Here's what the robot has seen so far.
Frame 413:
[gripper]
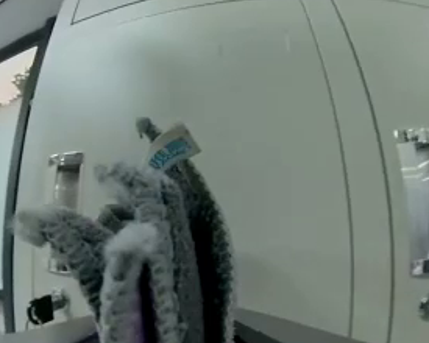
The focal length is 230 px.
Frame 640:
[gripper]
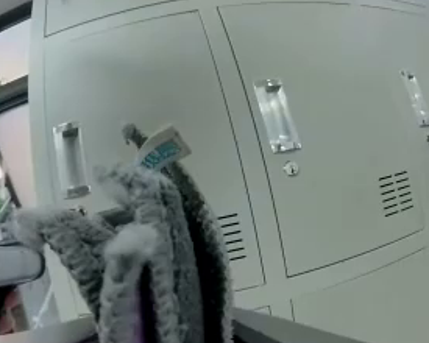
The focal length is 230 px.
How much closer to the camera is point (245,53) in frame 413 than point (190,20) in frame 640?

14.7 cm

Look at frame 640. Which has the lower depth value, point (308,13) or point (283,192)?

point (283,192)

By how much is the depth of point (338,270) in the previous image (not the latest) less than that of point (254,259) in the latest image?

15.1 cm

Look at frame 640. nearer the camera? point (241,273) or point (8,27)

point (241,273)

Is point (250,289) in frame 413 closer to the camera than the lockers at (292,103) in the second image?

yes

